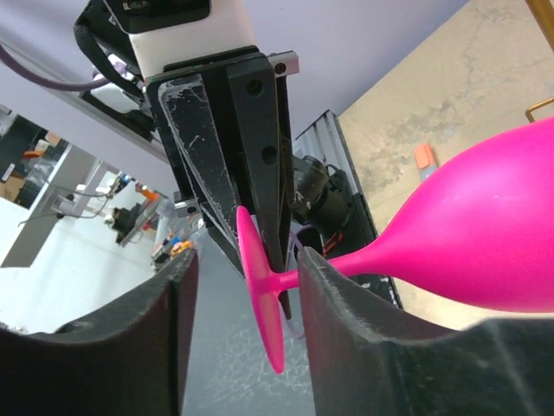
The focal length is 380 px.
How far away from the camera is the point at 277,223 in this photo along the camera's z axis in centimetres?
18.8

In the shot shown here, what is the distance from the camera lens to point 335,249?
23.15 inches

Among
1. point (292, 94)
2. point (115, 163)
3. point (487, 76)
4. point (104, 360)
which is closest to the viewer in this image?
point (104, 360)

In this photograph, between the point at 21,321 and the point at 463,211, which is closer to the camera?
the point at 463,211

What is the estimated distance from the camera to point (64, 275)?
2.468 meters

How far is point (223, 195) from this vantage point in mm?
185

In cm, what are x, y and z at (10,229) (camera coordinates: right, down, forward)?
(-175.3, 13.9, 233.9)

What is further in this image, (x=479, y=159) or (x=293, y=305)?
(x=293, y=305)

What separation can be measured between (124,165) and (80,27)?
32.51 inches

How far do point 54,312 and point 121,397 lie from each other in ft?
9.059

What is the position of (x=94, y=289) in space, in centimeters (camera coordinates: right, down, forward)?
(-130.0, 58.2, 257.6)

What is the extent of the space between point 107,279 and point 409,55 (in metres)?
2.605

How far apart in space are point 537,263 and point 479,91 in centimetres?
47.3

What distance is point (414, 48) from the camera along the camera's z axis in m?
0.718

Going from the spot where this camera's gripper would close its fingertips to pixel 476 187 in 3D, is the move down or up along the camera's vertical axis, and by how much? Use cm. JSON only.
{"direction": "up", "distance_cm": 2.5}

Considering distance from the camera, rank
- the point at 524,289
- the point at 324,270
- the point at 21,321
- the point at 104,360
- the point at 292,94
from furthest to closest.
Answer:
the point at 21,321 → the point at 292,94 → the point at 524,289 → the point at 324,270 → the point at 104,360

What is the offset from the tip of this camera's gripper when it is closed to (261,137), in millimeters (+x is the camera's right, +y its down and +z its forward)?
(4, -51, 32)

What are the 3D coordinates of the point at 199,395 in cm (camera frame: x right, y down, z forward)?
(-14.1, 34.0, 66.5)

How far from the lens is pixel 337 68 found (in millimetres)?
741

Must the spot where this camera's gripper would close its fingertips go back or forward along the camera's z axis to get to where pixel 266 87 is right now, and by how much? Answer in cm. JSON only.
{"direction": "forward", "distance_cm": 2.5}

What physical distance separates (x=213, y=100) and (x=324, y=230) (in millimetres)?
429

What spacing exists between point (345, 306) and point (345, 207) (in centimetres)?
51.2

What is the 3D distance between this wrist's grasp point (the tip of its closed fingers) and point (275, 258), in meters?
0.041

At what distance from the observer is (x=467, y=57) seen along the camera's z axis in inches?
22.94

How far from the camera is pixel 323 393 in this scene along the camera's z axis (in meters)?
0.092

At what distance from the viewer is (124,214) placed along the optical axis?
1649mm
